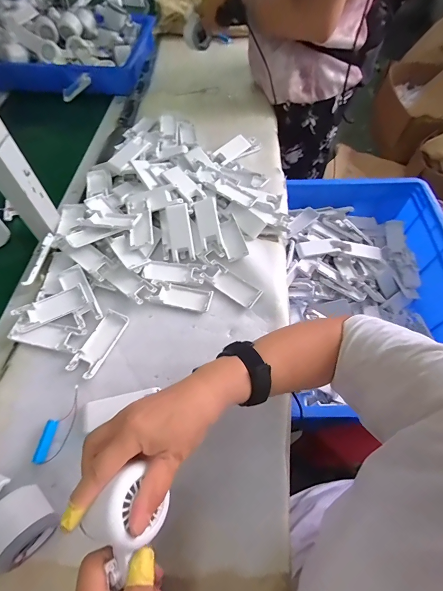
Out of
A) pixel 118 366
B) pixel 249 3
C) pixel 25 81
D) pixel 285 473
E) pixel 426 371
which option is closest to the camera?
pixel 426 371

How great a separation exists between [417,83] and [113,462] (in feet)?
7.18

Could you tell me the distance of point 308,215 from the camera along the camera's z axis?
0.73m

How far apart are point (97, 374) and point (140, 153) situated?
1.479 ft

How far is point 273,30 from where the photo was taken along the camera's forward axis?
0.64 m

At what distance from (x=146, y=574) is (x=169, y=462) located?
7.5 centimetres

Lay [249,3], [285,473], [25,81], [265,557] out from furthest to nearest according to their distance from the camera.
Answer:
[25,81]
[249,3]
[285,473]
[265,557]

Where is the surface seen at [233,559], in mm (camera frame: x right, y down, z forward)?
(13, 286, 329)

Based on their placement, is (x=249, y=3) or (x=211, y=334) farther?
(x=249, y=3)

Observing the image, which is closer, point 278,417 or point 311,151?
point 278,417

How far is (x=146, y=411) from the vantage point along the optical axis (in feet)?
0.83

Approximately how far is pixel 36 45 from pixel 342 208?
85.8cm

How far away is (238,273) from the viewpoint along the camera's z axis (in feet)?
1.69

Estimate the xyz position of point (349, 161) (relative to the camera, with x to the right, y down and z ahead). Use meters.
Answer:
(0.700, -0.732, 1.657)

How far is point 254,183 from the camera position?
61.7 centimetres

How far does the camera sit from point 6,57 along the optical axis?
0.76m

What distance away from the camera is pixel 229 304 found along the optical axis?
0.50m

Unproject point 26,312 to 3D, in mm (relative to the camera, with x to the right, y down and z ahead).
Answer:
(-293, 26, 457)

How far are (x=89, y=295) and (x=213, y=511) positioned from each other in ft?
1.13

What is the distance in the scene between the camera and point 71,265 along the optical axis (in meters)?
0.51

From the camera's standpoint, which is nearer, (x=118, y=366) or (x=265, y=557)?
(x=265, y=557)

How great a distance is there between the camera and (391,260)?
2.375 ft

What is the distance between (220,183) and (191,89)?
0.43 m
